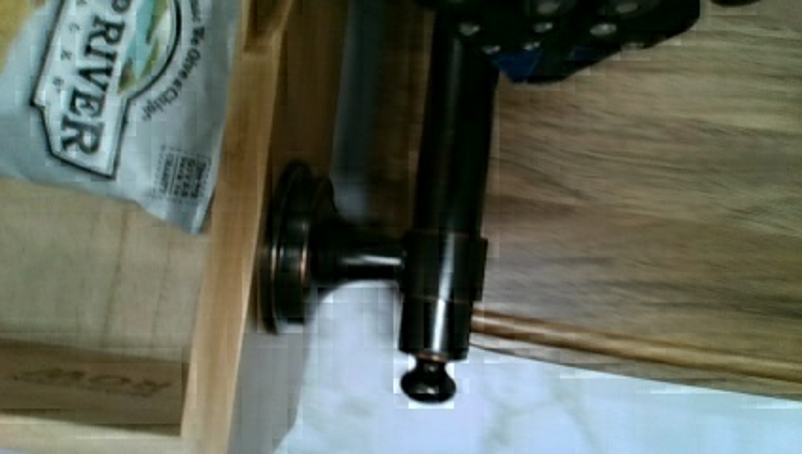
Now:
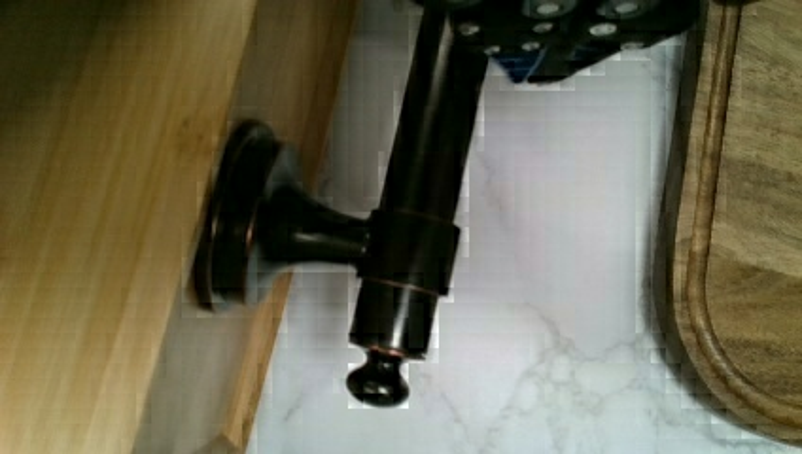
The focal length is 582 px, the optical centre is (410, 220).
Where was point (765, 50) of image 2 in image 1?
out of view
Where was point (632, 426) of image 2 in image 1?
[358, 345]
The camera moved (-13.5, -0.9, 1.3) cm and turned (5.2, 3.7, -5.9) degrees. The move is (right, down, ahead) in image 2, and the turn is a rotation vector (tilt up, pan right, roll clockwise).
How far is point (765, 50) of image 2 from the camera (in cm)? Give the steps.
Same point in image 1: out of view, so can't triangulate
Depth by eye ≈ 24.8 cm
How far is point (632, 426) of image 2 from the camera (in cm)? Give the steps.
Same point in image 1: (358, 345)
Lens distortion: small
Corrected for the turn = (358, 345) rotated by (-5.2, -3.7, 5.9) degrees = (302, 395)
Disparity in x = 302 − 632 = -330 px
Pixels from centre = 302 − 410 = -108 px
Depth = (focal length × move right − pixels from centre × move ahead) ÷ disparity = (582 × (-13.5) − (-108) × 1.3) ÷ (-330) = (-7857 − (-140.4)) ÷ (-330) = -7716.6 ÷ (-330) = 23.4 cm
